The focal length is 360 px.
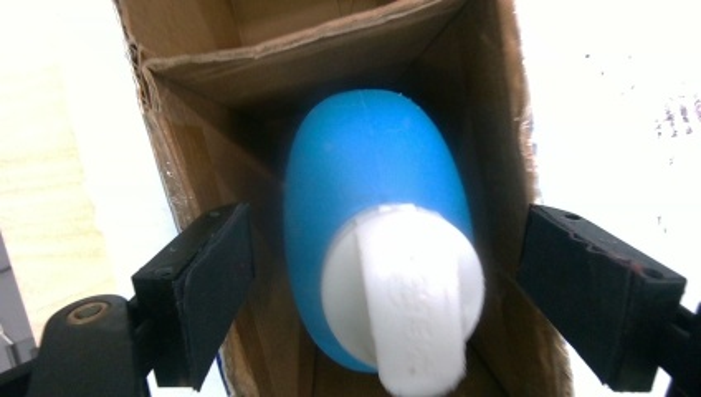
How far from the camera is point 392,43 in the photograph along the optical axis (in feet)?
0.389

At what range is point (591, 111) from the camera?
26.3 centimetres

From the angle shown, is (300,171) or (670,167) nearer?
(300,171)

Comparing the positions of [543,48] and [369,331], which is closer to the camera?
[369,331]

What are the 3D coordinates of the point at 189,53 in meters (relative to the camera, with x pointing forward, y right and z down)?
(0.129, -0.058, -0.052)

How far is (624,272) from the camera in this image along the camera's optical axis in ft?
0.201

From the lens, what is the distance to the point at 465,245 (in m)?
0.067

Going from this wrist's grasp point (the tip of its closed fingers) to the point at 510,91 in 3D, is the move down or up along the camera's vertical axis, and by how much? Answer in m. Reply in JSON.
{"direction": "up", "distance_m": 0.037}

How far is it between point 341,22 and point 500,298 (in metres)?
0.105

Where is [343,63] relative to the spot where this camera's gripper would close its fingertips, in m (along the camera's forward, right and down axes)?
(0.014, -0.012, -0.056)

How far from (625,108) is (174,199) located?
310mm

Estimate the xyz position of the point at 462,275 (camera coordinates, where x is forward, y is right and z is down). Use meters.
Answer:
(0.068, 0.021, 0.014)

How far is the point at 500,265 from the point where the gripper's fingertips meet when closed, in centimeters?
4.6

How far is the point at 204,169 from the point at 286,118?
0.135 m

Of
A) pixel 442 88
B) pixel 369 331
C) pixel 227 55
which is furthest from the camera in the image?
pixel 442 88

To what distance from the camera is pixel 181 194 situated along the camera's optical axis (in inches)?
3.78

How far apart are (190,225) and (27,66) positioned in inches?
11.22

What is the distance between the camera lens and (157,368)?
64 millimetres

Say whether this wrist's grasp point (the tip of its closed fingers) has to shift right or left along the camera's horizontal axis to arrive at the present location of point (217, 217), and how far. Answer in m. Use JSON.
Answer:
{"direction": "left", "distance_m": 0.041}

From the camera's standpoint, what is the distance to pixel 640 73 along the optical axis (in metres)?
0.262

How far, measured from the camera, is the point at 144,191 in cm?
26.0

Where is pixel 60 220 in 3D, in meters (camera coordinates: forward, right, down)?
(0.271, -0.221, 0.017)

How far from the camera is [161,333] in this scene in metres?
0.062

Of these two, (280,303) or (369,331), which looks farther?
(280,303)

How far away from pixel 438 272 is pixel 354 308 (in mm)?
18

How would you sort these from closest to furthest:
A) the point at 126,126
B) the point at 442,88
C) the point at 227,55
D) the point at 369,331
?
the point at 369,331 < the point at 227,55 < the point at 442,88 < the point at 126,126

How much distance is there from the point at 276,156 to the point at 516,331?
0.177m
